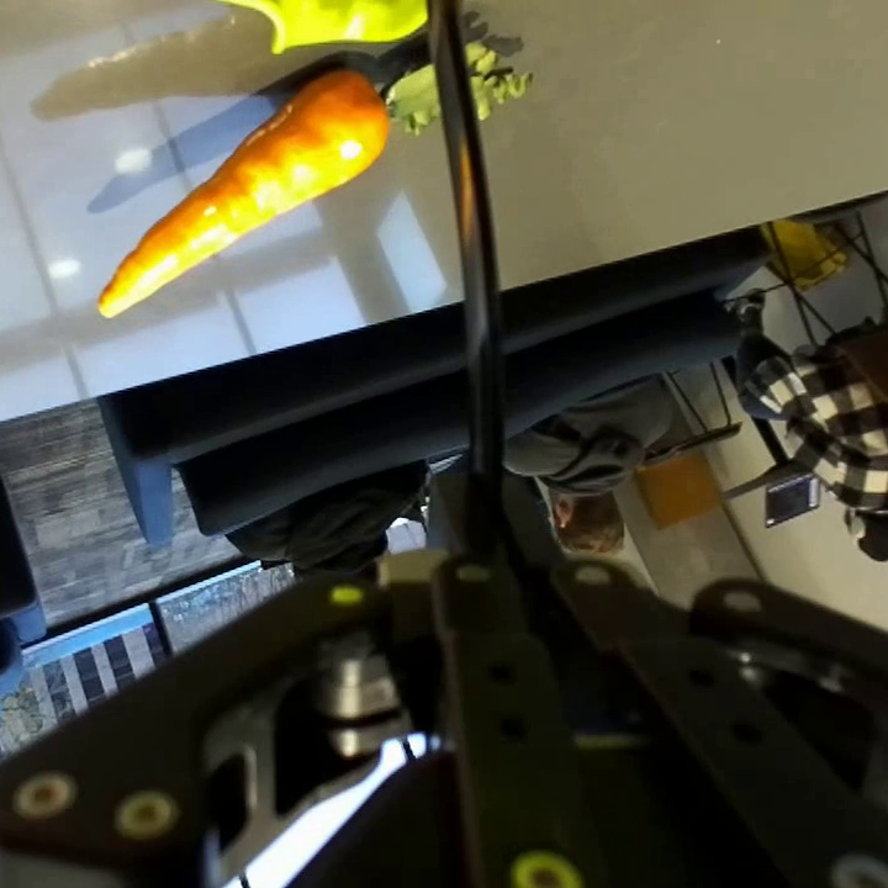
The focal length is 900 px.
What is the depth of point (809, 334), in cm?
399.8
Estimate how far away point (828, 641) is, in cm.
11.2
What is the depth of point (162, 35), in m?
0.313
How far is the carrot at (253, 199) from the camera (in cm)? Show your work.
Physical size ~ 12.4 cm
Edges: (139, 301), (375, 91)
Size in pixels = sqrt((375 - 139)**2 + (301 - 91)**2) = 316 px
Distance = focal length * physical size / size in pixels = 900 * 12.4 / 316 = 35.3 cm
